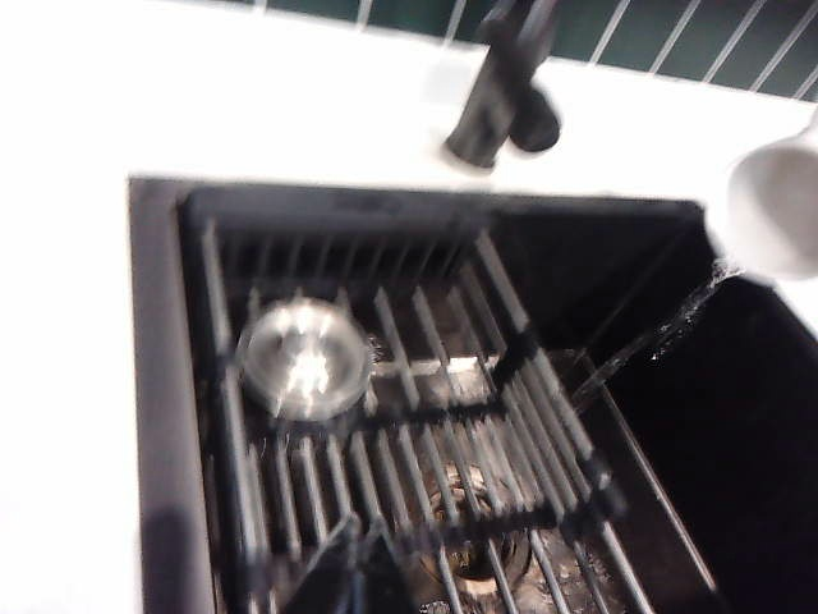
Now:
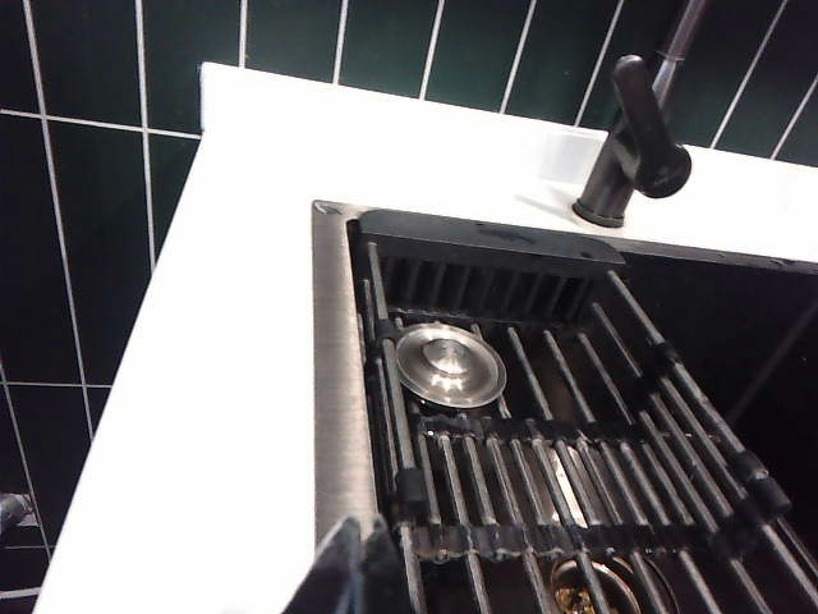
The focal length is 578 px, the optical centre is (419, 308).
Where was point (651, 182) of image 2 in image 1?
[524, 137]
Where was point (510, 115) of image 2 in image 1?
[372, 28]
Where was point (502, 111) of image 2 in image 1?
[363, 21]
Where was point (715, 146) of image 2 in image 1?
[595, 63]
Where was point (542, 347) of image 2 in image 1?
[412, 313]
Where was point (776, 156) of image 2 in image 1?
[656, 71]
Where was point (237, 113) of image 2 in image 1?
[18, 35]
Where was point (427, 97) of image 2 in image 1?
[269, 6]
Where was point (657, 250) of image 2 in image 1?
[529, 198]
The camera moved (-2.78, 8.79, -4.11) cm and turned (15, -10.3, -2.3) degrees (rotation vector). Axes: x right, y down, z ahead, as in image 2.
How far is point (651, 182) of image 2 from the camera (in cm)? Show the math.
Match in image 1: (524, 137)
Lens distortion: small
With the camera's turn undone = (524, 137) rotated by (-15, 10.3, 2.3) degrees = (634, 295)
Shift in y = 295 - 182 = 113 px
Pixels from centre = 295 - 308 = -13 px
Depth = (focal length * move down - pixels from centre * move ahead) / shift = (578 * 8.79 - (-13) * (-4.11)) / 113 = (5080.62 - 53.43) / 113 = 5027.19 / 113 = 44.5 cm
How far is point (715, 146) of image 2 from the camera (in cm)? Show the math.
Match in image 1: (595, 63)
Lens distortion: small
With the camera's turn undone = (595, 63) rotated by (-15, 10.3, 2.3) degrees = (706, 225)
Shift in y = 225 - 146 = 79 px
Pixels from centre = 225 - 308 = -83 px
Depth = (focal length * move down - pixels from centre * move ahead) / shift = (578 * 8.79 - (-83) * (-4.11)) / 79 = (5080.62 - 341.13) / 79 = 4739.49 / 79 = 60.0 cm
